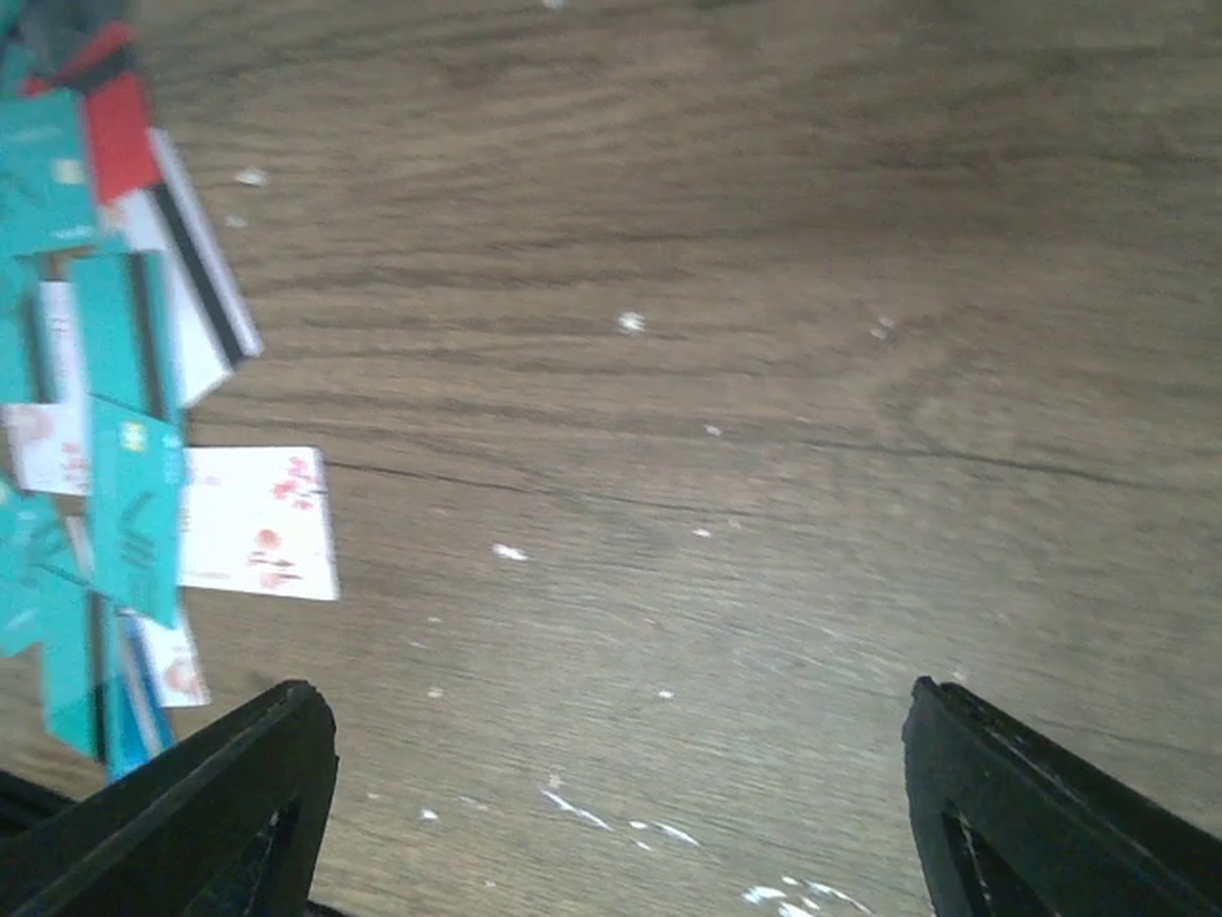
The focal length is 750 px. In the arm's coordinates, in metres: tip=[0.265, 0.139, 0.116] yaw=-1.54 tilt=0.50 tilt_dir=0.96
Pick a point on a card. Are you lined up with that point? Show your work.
Card: pixel (256, 524)
Spot straight below the gripper: (784, 541)
Gap right in the image ≈ -0.186 m
Gap up in the image ≈ -0.013 m, after correcting for the viewing angle (in raw pixels, the point is above the landing spot)
Image right, in the arm's axes = (cos(yaw), sin(yaw)) = (cos(-1.54), sin(-1.54)) = (0.031, -1.000)
Image up, in the arm's axes = (-sin(yaw), cos(yaw)) = (1.000, 0.031)
Move = gap right * image right + gap up * image up = -0.186 * (0.031, -1.000) + (-0.013) * (1.000, 0.031) = (-0.019, 0.186) m
New position = tip + move = (0.265, 0.139) + (-0.019, 0.186) = (0.246, 0.325) m
Length of the move = sqrt((-0.019)^2 + 0.186^2) = 0.187 m
Lined up (within 0.02 m)? 0.187 >= 0.02, so no
